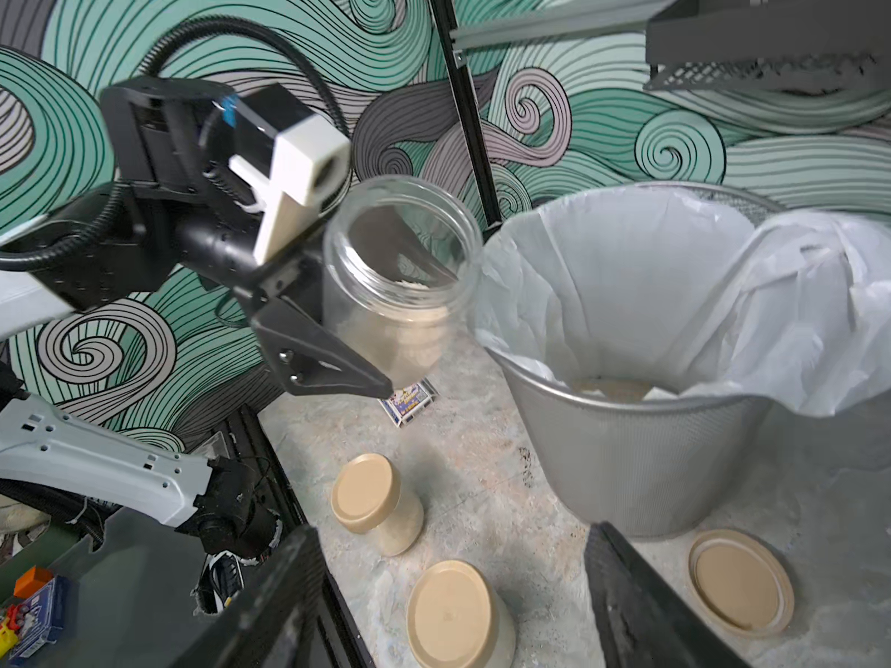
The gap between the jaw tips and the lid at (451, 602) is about 0.298 metres.
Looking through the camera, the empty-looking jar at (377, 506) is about 0.422 metres away.
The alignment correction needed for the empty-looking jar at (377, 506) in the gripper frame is 0.082 metres to the left and 0.266 metres down.
